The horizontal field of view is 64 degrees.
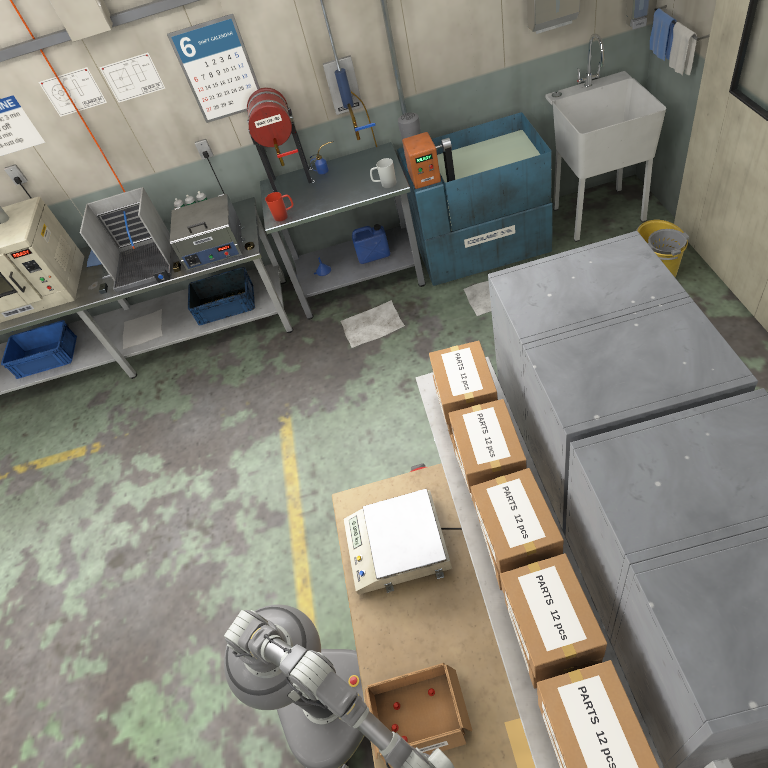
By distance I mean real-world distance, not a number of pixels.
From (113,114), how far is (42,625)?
301.6 centimetres

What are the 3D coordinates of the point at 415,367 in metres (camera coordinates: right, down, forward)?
(0.207, -0.108, 4.023)

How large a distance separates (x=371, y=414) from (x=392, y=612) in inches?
70.09

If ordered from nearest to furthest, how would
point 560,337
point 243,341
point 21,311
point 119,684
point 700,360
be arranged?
point 700,360 < point 560,337 < point 119,684 < point 21,311 < point 243,341

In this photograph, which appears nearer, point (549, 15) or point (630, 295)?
point (630, 295)

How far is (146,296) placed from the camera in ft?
15.677

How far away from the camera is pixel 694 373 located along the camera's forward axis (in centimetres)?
143.8

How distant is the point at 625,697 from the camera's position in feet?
3.981

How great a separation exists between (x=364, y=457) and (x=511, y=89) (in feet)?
8.668

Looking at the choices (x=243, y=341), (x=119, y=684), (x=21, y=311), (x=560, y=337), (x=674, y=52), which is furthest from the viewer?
(x=243, y=341)

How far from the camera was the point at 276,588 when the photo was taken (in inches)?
128.02

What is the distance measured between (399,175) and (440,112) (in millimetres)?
601

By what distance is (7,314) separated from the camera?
3953 mm

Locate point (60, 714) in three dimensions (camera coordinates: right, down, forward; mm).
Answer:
(-1617, 1652, 3065)

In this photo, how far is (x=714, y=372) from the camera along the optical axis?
1.429 m

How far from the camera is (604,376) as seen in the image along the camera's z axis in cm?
148.5

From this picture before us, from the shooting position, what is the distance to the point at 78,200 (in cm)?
410.7

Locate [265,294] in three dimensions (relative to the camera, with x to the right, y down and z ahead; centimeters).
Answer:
(-87.3, -66.0, 451.9)

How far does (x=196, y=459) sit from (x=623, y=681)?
3.061 meters

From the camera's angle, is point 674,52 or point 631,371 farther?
point 674,52

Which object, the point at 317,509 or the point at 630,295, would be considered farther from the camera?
the point at 317,509

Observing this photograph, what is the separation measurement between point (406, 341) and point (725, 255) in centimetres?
207.2

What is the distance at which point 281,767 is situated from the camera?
2.716 m
